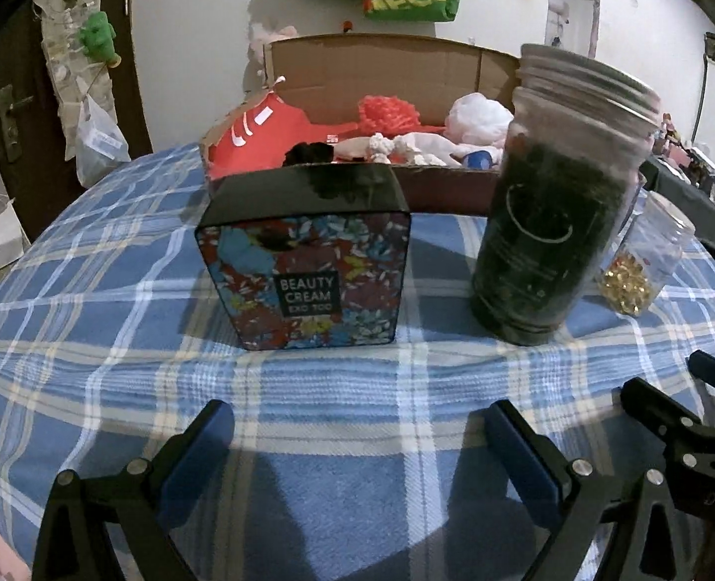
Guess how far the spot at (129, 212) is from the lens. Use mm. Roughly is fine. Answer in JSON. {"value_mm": 239}
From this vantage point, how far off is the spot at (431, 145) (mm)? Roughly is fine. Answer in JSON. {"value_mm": 259}
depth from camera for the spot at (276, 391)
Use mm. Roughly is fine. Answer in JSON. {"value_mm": 113}
